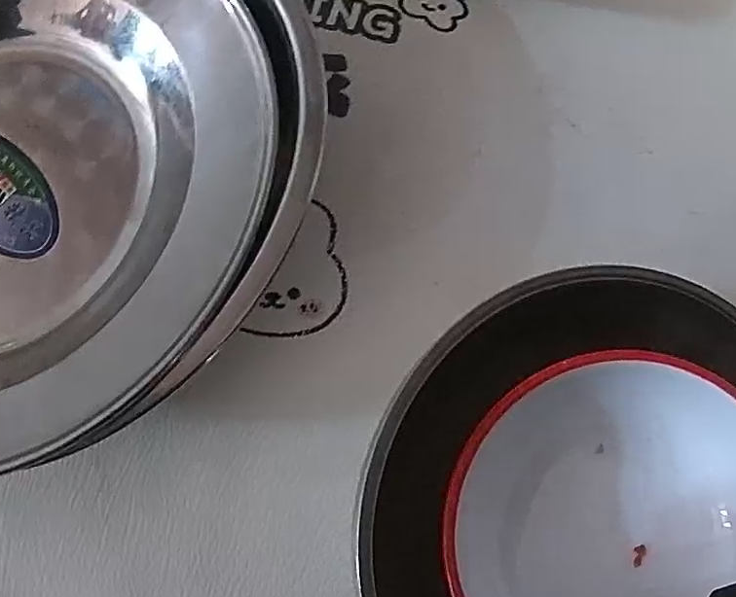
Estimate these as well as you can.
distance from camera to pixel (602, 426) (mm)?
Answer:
166 millimetres or so.
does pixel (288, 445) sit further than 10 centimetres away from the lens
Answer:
yes
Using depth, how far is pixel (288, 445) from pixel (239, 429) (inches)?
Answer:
~0.5 inches
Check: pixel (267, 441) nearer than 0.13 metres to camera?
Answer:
no
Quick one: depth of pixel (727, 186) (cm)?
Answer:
About 22.9 centimetres from the camera.
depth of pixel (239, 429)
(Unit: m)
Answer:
Pixel (239, 429) sits about 0.182 metres away.
